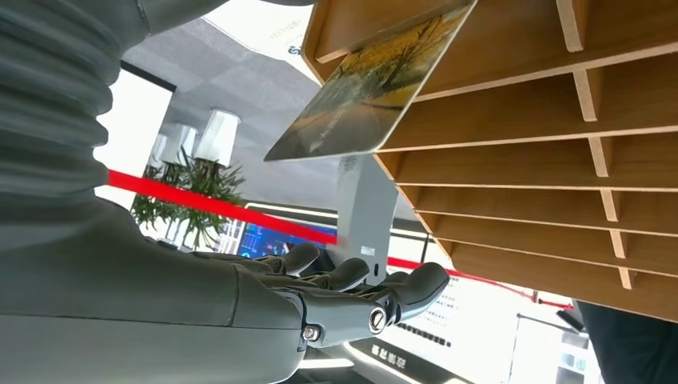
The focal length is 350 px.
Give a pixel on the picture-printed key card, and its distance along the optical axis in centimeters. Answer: (364, 100), 10 centimeters
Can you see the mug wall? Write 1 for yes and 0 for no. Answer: 0
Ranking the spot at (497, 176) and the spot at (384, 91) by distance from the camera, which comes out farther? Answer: the spot at (497, 176)
